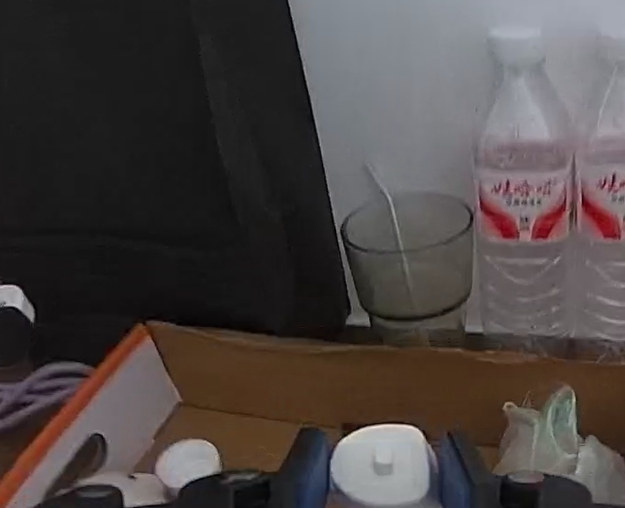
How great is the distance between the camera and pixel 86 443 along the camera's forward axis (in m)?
0.390

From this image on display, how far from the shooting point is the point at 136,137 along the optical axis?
1.293 ft

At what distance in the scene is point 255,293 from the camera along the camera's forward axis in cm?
41.5

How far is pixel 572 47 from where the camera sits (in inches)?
14.52

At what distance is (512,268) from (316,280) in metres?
0.140

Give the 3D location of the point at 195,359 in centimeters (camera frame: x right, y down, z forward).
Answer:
(-7.9, 6.9, 44.5)

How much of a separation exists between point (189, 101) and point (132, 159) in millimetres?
64

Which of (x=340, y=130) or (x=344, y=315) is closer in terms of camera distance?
(x=340, y=130)

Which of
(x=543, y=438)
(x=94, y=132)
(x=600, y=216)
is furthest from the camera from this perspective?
(x=94, y=132)

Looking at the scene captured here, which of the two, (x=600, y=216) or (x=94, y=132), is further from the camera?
(x=94, y=132)

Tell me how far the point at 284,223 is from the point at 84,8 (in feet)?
0.609

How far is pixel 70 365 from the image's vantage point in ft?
1.548

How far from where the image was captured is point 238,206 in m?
0.385

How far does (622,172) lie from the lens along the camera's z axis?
0.349 meters

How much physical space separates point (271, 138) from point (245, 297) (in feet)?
0.326

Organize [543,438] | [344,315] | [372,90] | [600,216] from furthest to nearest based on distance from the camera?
[344,315]
[372,90]
[600,216]
[543,438]

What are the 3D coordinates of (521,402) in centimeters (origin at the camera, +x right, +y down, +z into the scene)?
(11.5, 8.2, 35.8)

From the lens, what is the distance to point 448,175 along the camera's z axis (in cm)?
45.1

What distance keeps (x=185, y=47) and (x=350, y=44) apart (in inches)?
5.02

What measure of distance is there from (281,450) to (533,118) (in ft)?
0.836

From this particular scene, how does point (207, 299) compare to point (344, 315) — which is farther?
point (344, 315)

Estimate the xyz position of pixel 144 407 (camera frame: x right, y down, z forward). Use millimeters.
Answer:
(-114, 102, 442)

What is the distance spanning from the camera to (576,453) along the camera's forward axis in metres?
0.303
